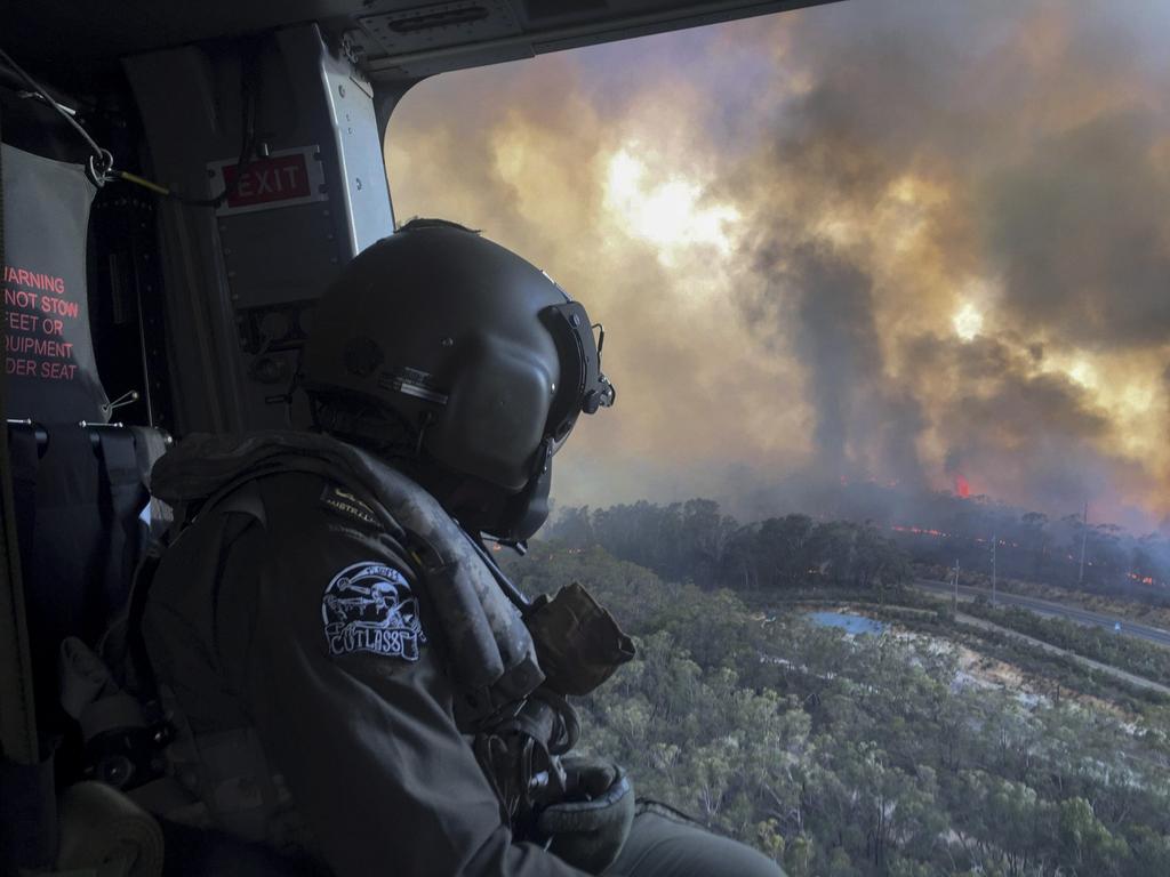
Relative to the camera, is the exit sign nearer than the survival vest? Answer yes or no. no
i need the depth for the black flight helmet around 1.22 metres
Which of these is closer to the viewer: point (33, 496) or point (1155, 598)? point (33, 496)
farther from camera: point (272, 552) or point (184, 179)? point (184, 179)
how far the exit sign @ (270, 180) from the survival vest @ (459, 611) around 0.93 metres
